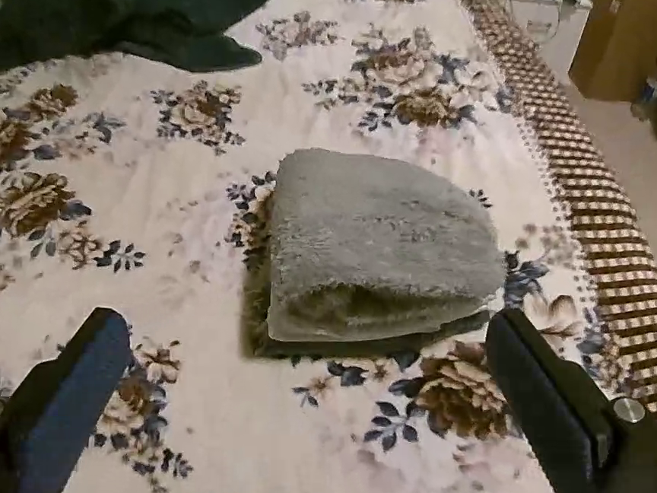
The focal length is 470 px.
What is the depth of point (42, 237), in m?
0.703
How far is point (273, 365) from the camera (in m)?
0.579
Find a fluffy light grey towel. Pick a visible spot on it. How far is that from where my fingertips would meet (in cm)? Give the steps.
Where the fingertips would meet: at (307, 301), depth ~ 13.1 cm
Fluffy light grey towel: at (379, 250), depth ~ 52.5 cm
Forward = object depth - fingertip depth = 52.5 - 13.1 = 39.4 cm
Right of the fingertips ~ 8.1 cm
Down from the fingertips ~ 4.6 cm
Distance = sqrt(forward**2 + right**2 + down**2) = sqrt(39.4**2 + 8.1**2 + 4.6**2) = 40.5 cm
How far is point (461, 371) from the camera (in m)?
0.565
